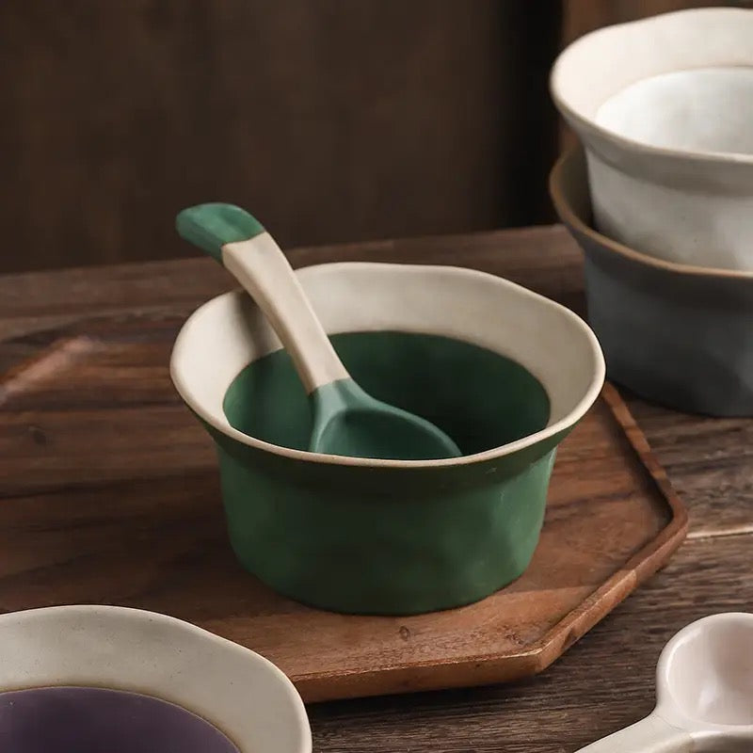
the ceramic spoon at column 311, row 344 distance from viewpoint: 559 mm
